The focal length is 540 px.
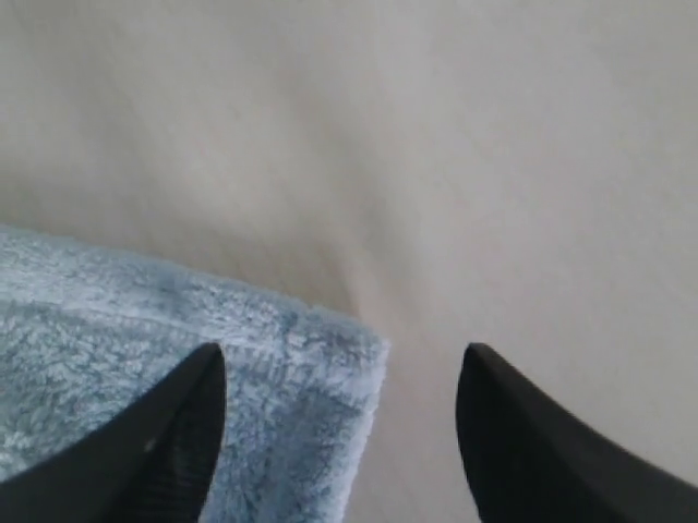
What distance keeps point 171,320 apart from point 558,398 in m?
0.097

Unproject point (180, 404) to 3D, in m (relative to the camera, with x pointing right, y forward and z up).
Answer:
(-0.027, 0.088, -0.027)

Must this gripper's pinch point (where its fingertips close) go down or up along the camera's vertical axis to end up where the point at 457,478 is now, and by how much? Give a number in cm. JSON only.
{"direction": "down", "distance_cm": 2.6}

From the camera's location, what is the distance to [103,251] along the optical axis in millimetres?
130

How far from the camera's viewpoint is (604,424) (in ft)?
0.428

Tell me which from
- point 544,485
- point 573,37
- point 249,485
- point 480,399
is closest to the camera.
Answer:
point 544,485

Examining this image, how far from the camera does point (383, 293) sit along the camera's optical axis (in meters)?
0.139

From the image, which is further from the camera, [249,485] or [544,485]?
[249,485]

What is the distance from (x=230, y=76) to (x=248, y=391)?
0.085 meters

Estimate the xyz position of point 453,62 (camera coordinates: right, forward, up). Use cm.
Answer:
(2.9, 14.7, 4.8)

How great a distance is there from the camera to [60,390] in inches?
4.69

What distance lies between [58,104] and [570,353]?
0.493 ft

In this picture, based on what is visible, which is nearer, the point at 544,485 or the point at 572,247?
the point at 544,485

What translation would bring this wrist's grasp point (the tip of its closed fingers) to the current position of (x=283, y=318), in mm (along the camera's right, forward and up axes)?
(-16, 16, 12)

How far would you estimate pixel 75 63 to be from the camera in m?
0.150

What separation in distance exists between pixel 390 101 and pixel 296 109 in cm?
2.6

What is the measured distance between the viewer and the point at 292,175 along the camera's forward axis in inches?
5.70

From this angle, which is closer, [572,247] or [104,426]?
[104,426]

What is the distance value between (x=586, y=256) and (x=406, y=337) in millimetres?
50

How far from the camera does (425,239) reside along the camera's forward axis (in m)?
0.140

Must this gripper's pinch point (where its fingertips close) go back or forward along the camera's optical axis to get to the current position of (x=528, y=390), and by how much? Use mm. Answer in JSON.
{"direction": "back", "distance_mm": 26}

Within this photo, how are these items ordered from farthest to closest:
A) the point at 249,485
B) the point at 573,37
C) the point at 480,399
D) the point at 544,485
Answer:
the point at 573,37 > the point at 249,485 > the point at 480,399 > the point at 544,485

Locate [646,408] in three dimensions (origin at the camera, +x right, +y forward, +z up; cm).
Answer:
(7.2, 13.0, -4.1)

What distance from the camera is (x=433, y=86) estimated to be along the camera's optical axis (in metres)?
0.146

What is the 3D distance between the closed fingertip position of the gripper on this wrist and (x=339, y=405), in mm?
13

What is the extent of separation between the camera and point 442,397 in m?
0.134
